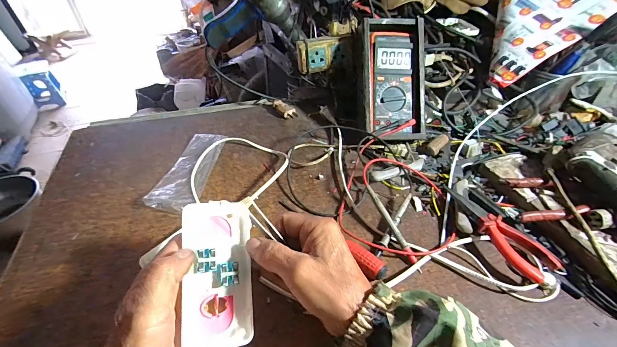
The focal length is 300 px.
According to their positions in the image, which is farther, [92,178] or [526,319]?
[92,178]

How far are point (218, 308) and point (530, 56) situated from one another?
65.9cm

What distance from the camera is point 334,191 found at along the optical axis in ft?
1.503

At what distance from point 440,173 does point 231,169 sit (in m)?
0.341

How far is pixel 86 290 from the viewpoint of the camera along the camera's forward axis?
32.6 cm

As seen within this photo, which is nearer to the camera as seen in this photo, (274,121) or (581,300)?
(581,300)

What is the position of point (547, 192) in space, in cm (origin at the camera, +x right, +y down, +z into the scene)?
(33.8, 2.6, 42.7)

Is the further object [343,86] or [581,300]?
[343,86]

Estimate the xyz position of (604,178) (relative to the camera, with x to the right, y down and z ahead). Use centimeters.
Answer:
(38.2, 0.6, 39.0)

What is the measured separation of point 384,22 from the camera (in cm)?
51.3

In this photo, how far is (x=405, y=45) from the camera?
0.527 metres

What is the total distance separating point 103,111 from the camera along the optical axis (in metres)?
2.262

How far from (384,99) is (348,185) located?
17.6 cm

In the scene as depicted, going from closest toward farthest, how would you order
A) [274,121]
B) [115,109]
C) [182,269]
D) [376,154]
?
[182,269] < [376,154] < [274,121] < [115,109]

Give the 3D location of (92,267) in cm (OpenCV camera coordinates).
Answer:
(-24.9, 10.9, 34.8)

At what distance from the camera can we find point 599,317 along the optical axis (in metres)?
0.331

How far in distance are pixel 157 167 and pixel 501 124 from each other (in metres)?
0.639

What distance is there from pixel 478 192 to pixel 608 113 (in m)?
0.371

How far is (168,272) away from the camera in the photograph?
0.733 feet

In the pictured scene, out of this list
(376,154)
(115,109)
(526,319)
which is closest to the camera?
(526,319)

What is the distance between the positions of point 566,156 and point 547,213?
0.320 ft

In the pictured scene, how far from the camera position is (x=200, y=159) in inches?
19.45

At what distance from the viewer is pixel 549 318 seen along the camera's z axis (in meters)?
0.329
